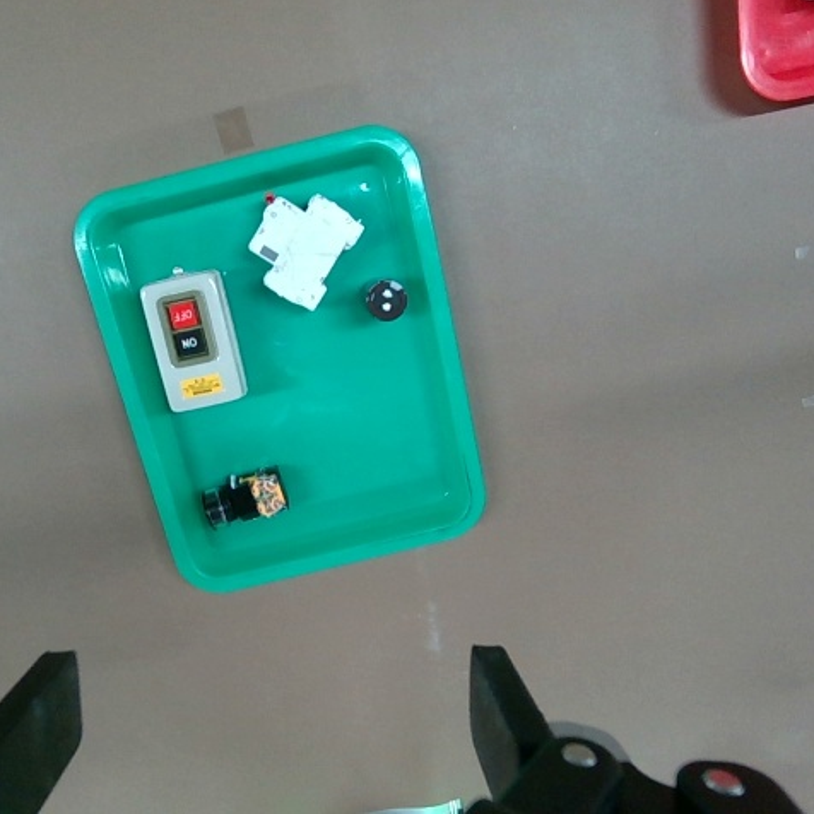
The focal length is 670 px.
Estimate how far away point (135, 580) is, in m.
0.585
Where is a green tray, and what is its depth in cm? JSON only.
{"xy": [354, 404], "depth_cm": 55.3}
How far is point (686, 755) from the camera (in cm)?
64.2
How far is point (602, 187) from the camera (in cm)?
51.8
